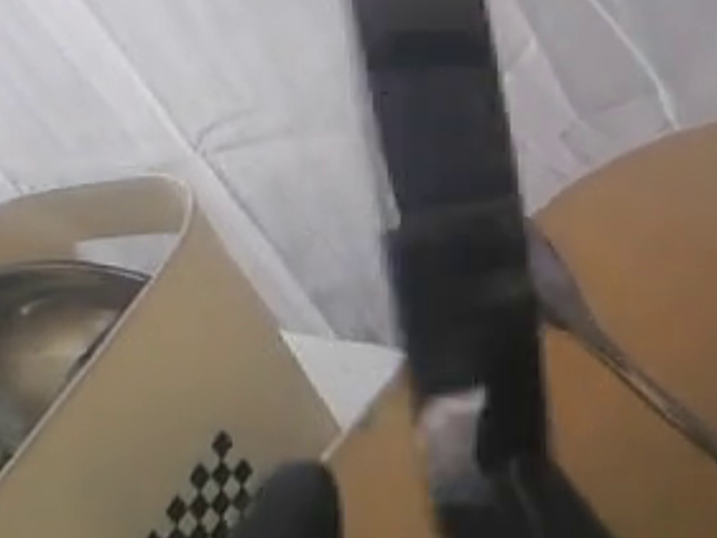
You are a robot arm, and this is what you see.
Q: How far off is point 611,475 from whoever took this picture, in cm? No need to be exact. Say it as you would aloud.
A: Thirty-three centimetres.
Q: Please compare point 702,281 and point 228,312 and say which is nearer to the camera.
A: Point 702,281.
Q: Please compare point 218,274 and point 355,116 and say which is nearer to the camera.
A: Point 218,274.
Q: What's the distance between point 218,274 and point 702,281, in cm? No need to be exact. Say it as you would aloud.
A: Sixteen centimetres.
